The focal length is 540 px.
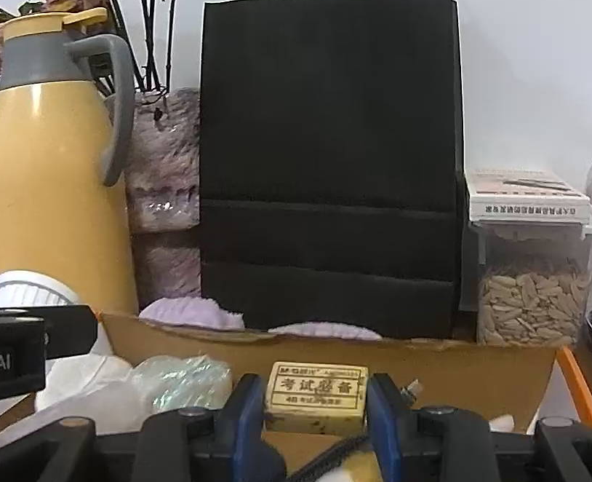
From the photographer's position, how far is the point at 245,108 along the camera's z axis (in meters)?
0.509

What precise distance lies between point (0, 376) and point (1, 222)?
353mm

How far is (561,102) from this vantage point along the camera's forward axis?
0.497 meters

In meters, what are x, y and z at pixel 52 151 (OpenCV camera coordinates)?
(-0.200, -0.074, 0.411)

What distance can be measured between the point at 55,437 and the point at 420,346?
0.268 m

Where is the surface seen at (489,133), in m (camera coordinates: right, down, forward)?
(0.200, -0.113, 0.532)

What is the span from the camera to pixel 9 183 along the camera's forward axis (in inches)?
16.00

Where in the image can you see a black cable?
[305, 478]

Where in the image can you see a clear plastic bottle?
[182,380]

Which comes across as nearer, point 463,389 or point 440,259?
point 463,389

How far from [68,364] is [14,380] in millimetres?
237

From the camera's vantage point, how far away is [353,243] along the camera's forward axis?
491mm

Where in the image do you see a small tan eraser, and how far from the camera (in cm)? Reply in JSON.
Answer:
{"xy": [318, 387], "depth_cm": 14.3}

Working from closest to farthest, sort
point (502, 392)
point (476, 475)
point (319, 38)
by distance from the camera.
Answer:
point (476, 475) < point (502, 392) < point (319, 38)

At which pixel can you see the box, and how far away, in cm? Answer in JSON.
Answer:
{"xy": [574, 373], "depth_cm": 26.1}

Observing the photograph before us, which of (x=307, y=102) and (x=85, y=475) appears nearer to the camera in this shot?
(x=85, y=475)

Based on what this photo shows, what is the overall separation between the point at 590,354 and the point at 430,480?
16.55 inches

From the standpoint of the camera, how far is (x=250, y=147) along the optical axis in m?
0.514

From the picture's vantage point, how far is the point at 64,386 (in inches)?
12.57

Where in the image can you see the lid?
[33,294]

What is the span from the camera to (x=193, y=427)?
0.308 ft

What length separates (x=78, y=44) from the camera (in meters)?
0.414
